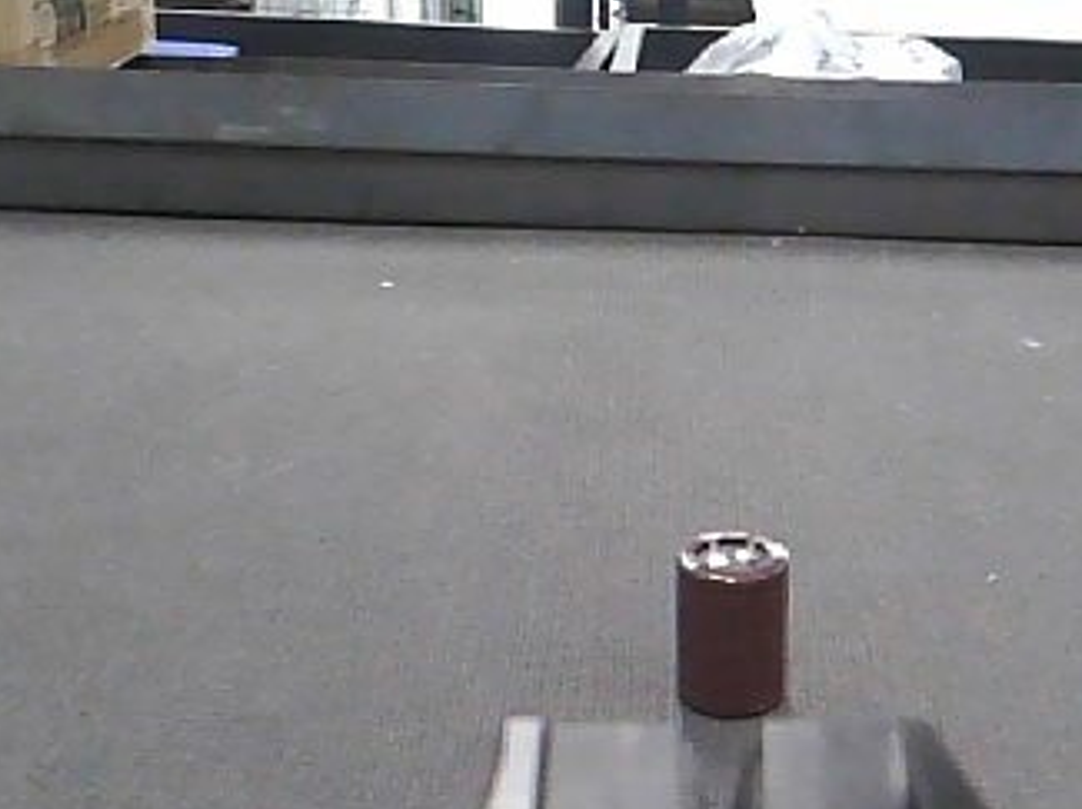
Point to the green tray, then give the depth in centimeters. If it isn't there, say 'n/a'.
n/a
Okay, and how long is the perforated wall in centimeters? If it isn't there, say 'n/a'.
n/a
